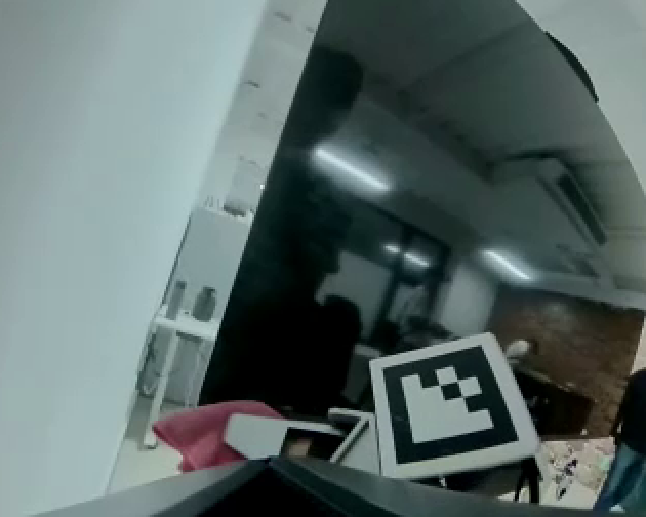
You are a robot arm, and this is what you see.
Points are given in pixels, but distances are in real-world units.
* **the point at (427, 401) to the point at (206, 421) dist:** 15 centimetres.
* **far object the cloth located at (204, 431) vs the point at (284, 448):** The cloth located at (204, 431).
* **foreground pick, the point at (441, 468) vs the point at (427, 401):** The point at (441, 468).
